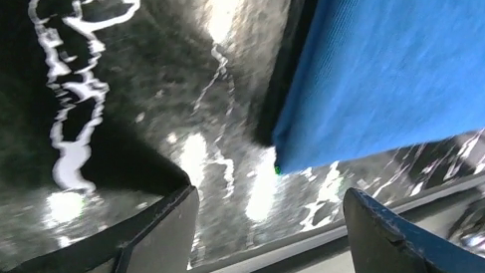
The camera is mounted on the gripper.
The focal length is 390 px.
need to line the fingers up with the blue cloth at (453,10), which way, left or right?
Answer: right
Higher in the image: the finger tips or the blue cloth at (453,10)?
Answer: the blue cloth at (453,10)
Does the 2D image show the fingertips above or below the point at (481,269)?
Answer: above
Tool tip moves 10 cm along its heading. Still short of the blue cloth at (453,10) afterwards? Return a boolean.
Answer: false
